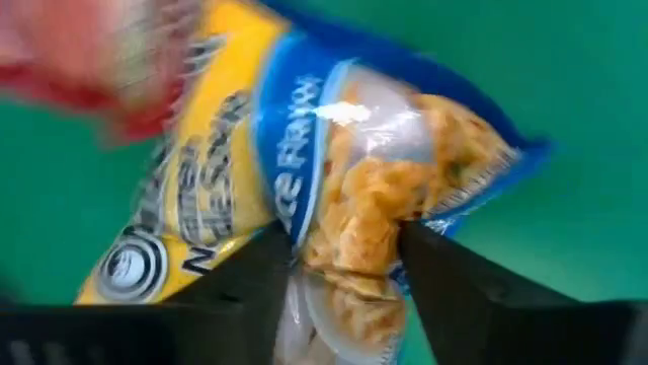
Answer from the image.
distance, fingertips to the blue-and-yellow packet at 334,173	26 millimetres.
